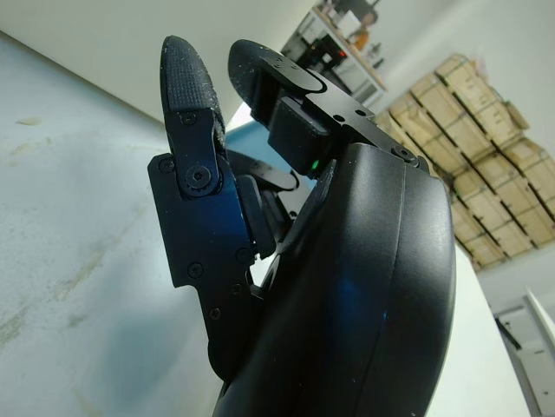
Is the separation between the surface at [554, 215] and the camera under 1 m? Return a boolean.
False

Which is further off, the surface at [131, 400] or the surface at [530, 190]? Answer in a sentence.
The more distant is the surface at [530, 190].

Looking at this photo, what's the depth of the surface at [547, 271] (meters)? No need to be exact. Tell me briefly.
About 2.7 m.

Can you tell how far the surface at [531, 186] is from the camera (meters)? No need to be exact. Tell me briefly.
About 2.6 m.

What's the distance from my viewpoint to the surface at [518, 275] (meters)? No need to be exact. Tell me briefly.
Approximately 2.8 m.

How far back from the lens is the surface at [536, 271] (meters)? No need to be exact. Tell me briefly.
Close to 2.7 m.

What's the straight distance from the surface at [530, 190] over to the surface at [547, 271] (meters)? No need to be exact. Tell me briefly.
Close to 0.9 m.

